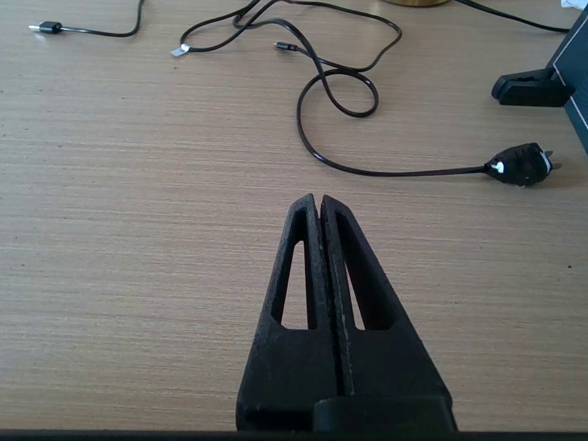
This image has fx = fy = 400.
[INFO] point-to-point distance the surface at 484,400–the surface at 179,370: 0.198 m
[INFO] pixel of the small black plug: 522,165
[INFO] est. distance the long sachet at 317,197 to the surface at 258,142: not in view
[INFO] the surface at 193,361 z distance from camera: 0.253 m
